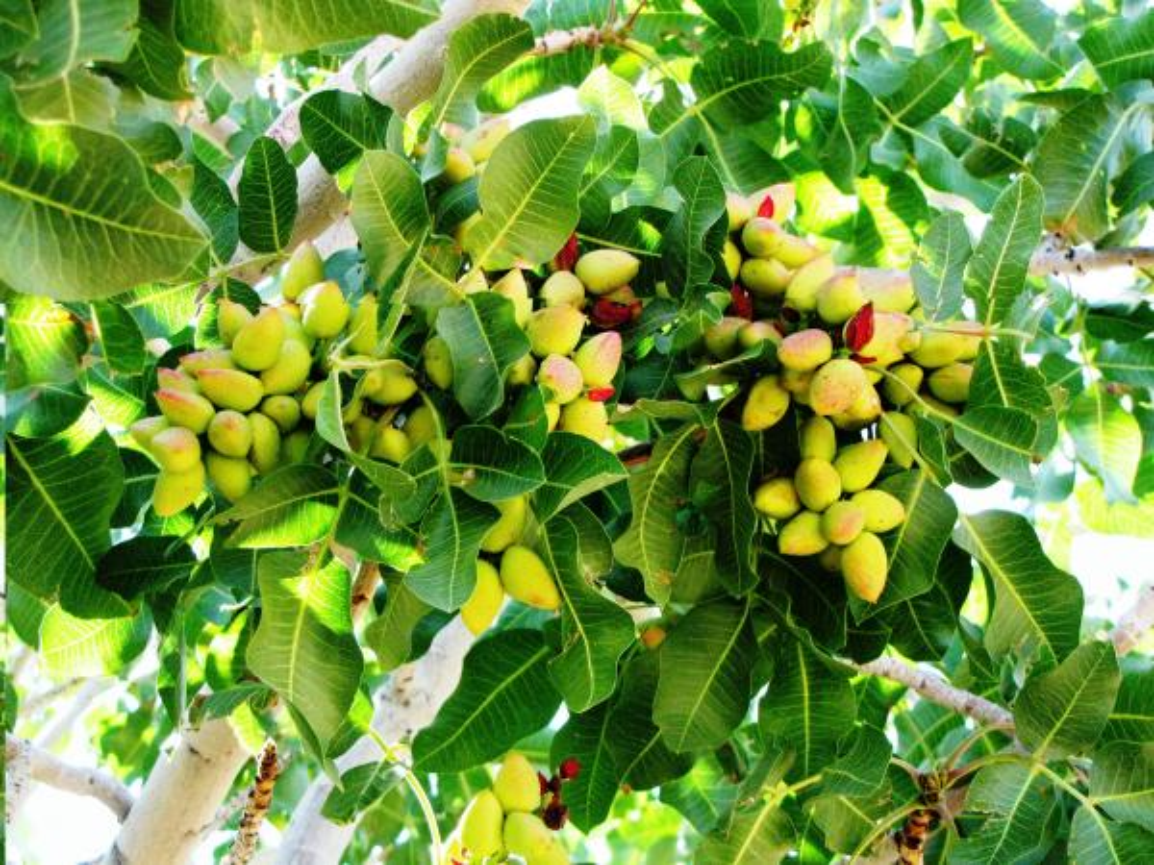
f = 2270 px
the unripe pistachio located at (866, 568) distance from viewpoint: 733 millimeters
the point at (27, 106) z-depth: 598 millimeters
the cluster of green nuts on branch located at (837, 389) distance from lens: 716 millimeters
the green leaf located at (306, 639) distance from lens: 703 millimeters
